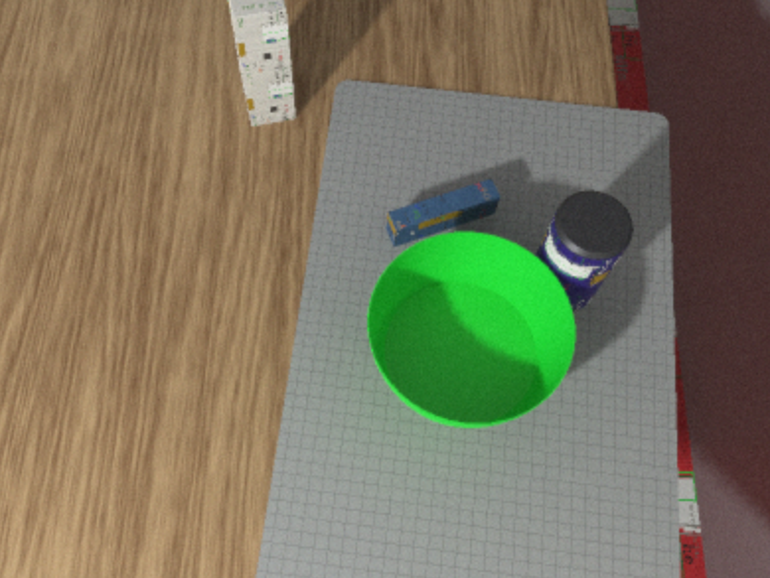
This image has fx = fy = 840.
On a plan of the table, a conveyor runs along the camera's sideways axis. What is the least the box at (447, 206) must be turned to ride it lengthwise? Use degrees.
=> roughly 21°
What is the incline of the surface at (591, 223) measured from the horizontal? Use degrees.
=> roughly 0°
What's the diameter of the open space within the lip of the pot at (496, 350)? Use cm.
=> roughly 18 cm
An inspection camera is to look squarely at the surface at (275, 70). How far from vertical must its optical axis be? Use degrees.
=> roughly 90°
